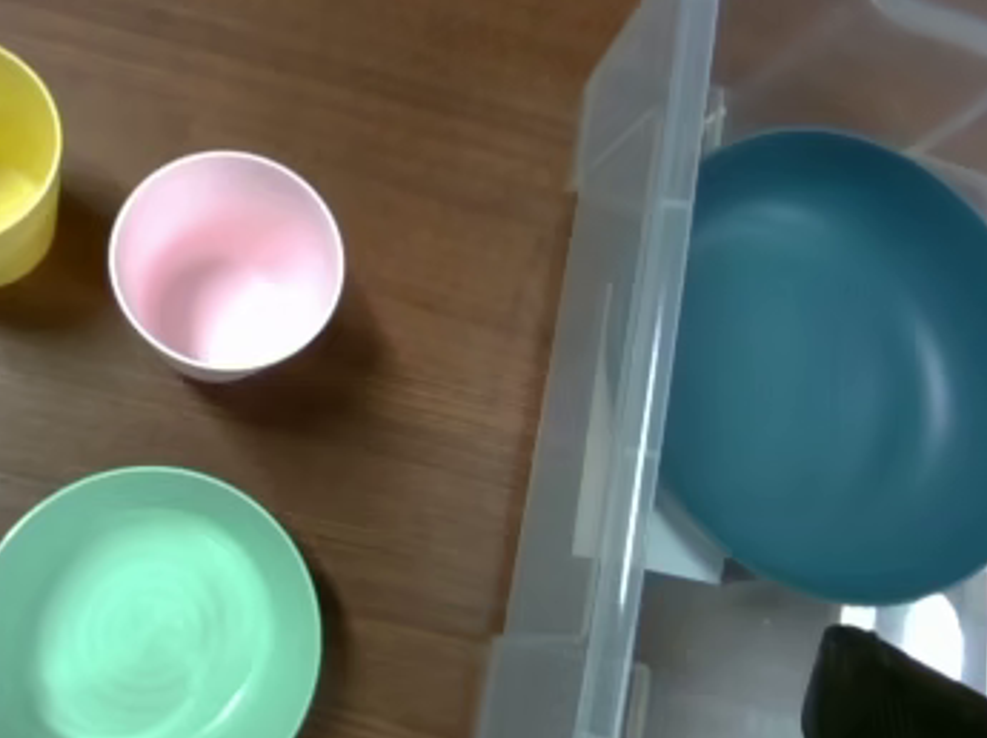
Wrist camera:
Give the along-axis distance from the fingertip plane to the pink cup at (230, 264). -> Approx. 11.5 in.
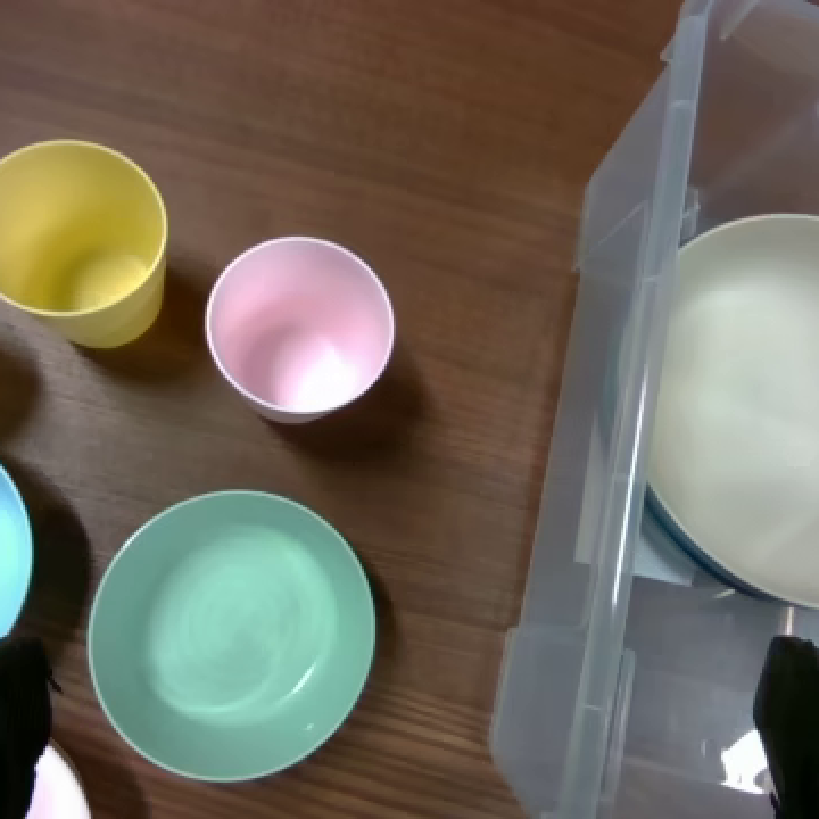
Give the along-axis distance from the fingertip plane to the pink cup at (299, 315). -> Approx. 11.3 in.
